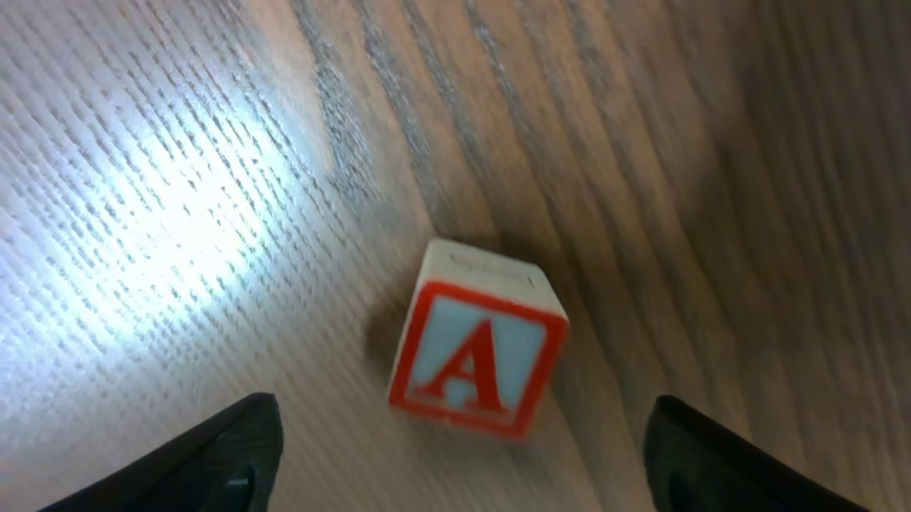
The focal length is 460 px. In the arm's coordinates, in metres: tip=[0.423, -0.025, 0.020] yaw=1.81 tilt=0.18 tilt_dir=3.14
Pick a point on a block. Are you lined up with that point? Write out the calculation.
Block: pixel (486, 324)
Where the gripper would land: (454, 419)
Offset right in the image ≈ 0.005 m
Offset up in the image ≈ 0.021 m
Image right, in the arm's axes = (cos(yaw), sin(yaw)) = (cos(1.81), sin(1.81)) = (-0.237, 0.972)
Image up, in the arm's axes = (-sin(yaw), cos(yaw)) = (-0.972, -0.237)
Move = offset right × image right + offset up × image up = 0.005 × (-0.237, 0.972) + 0.021 × (-0.972, -0.237) = (-0.022, 0.000) m
Target = tip + move = (0.423, -0.025) + (-0.022, 0.000) = (0.401, -0.025) m
Distance to move = √((-0.022)² + 0.000²) = 0.022 m
Lined up (within 0.02 m)? 0.022 ≥ 0.02, so no
